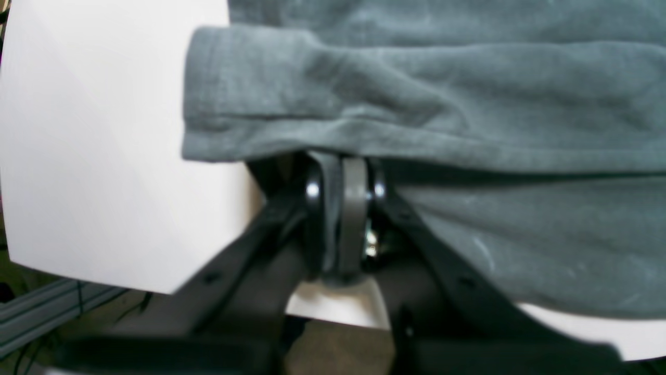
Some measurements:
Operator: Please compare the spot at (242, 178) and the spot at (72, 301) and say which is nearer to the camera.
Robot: the spot at (242, 178)
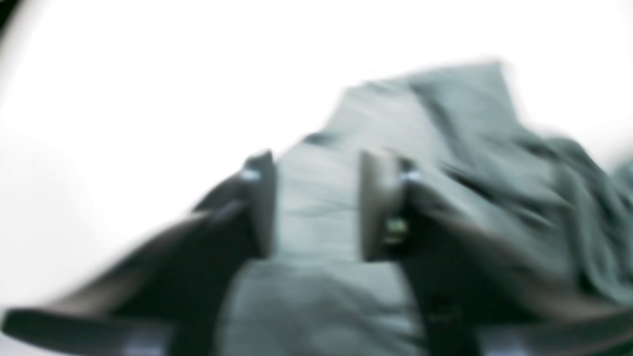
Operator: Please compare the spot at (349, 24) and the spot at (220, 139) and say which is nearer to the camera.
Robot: the spot at (220, 139)
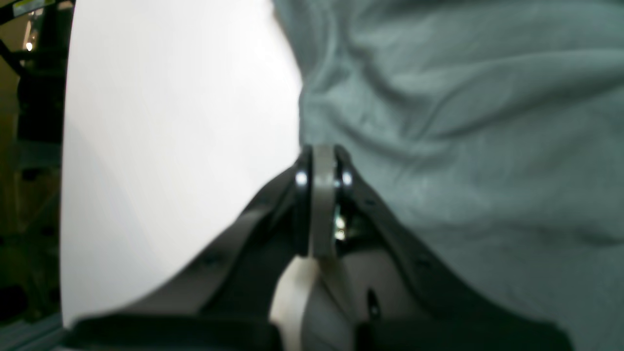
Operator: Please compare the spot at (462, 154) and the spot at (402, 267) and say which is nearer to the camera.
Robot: the spot at (402, 267)
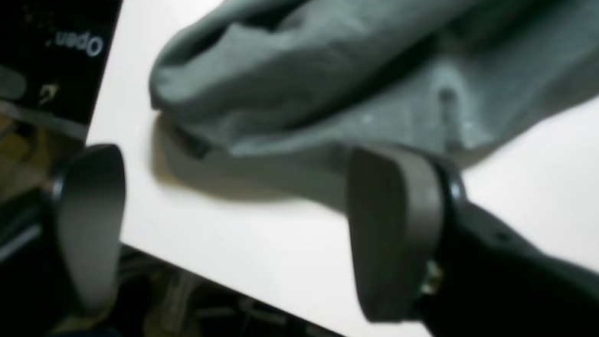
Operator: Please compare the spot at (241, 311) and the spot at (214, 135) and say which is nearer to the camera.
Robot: the spot at (214, 135)
